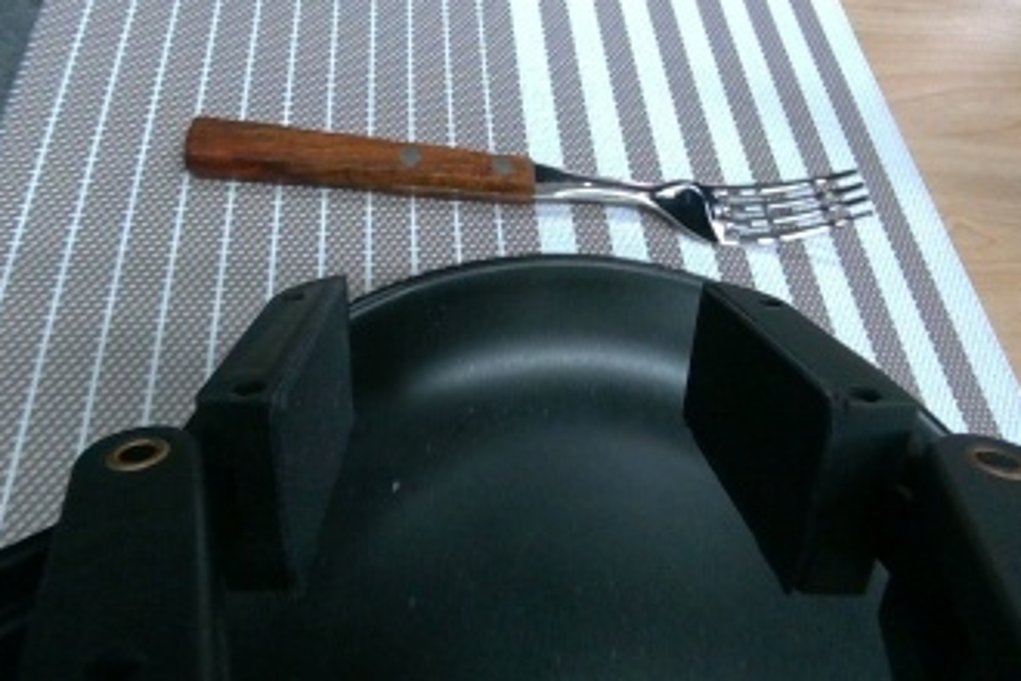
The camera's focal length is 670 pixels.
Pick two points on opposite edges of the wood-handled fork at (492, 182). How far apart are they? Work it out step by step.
Physical size ~ 21.8 cm
Endpoints: (188, 157), (866, 214)
Apparent size = sqrt((866 - 188)**2 + (214 - 157)**2) = 680 px
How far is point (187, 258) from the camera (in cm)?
17.6
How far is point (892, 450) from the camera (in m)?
0.07
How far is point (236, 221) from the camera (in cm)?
18.3
